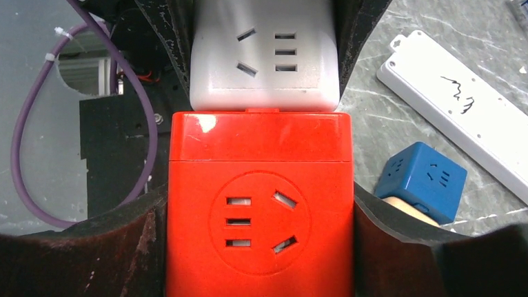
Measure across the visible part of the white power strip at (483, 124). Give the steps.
Physical size ~ 8.0 cm
Endpoints: (463, 149), (505, 99)
Size in pixels = sqrt((505 - 463)**2 + (149 - 99)**2) = 65 px
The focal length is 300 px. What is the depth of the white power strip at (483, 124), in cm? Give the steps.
Distance = focal length * physical size / size in pixels = 300 * 8.0 / 65 = 36.9 cm
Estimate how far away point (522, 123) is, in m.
0.352
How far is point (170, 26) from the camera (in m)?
0.104
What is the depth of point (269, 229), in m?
0.091
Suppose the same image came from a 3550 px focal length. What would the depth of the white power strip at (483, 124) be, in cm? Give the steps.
Distance = focal length * physical size / size in pixels = 3550 * 8.0 / 65 = 436.9 cm
